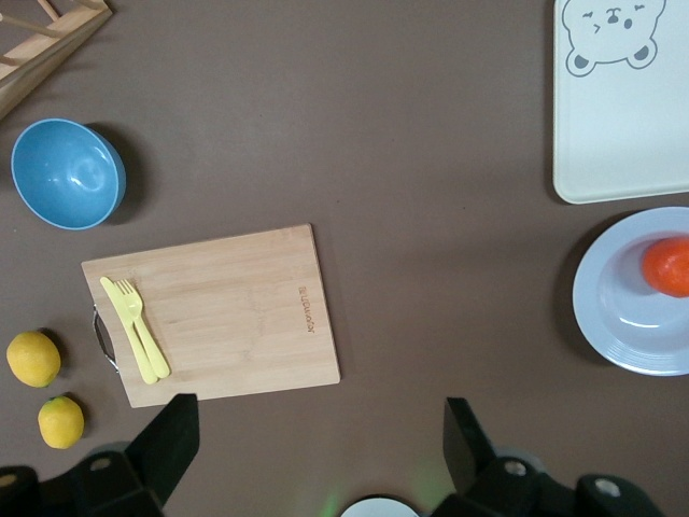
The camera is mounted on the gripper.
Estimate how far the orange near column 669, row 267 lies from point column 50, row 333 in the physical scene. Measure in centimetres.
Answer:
About 87.2 cm
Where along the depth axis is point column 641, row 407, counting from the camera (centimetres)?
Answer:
About 62.2 cm
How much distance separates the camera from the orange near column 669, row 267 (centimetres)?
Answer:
About 52.8 cm
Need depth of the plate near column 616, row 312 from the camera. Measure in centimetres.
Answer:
About 56.6 cm
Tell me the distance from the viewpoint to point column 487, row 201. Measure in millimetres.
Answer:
About 551 mm
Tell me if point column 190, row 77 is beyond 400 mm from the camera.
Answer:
Yep
